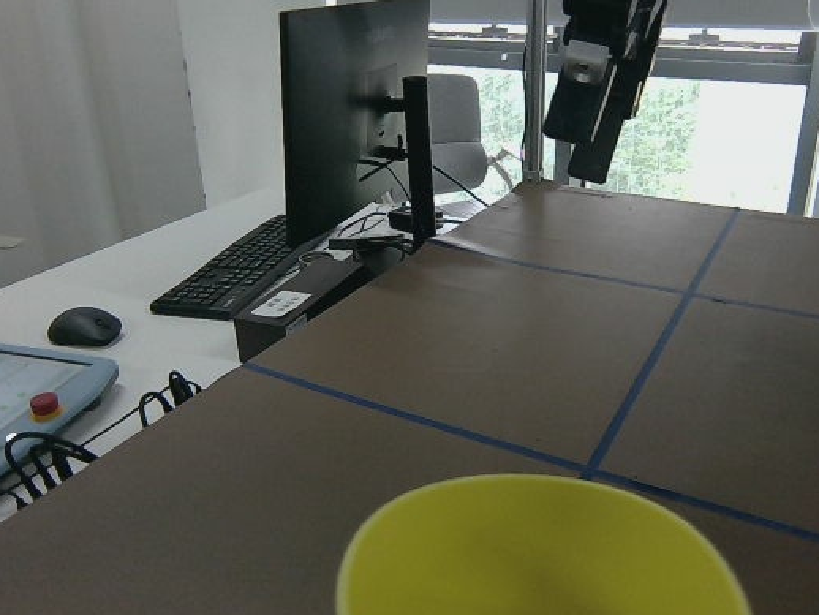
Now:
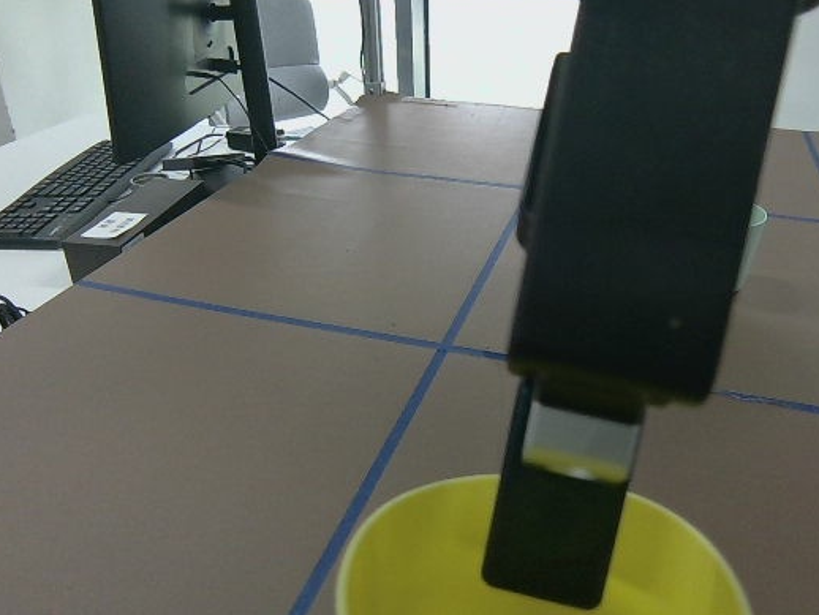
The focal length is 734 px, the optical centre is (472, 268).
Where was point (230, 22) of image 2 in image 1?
[401, 114]
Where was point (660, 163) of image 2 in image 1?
moved
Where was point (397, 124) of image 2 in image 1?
[553, 214]
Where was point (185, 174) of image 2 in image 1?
[349, 254]
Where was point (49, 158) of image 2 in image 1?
[231, 230]
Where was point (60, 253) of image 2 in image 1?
[232, 326]
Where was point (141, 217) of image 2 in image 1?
[305, 297]
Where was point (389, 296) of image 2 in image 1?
[535, 406]
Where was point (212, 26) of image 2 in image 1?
[385, 117]
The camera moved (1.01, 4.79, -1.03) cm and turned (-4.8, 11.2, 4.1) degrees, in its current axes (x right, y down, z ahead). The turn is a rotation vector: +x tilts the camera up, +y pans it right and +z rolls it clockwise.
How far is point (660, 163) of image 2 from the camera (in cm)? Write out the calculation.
Same point in image 1: it moved, so can't triangulate
Estimated depth: about 11.8 cm
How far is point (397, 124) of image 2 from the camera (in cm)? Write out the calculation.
Same point in image 1: (553, 214)
Lens distortion: small
With the camera's turn undone = (553, 214) rotated by (4.8, -11.2, -4.1) degrees = (403, 151)
Disparity in y = 151 - 124 = 27 px
Pixels from centre = 151 - 268 = -117 px
Depth = (focal length * move down - pixels from centre * move ahead) / disparity = (734 * 4.79 - (-117) * (-1.03)) / 27 = (3515.86 - 120.51) / 27 = 3395.35 / 27 = 125.8 cm
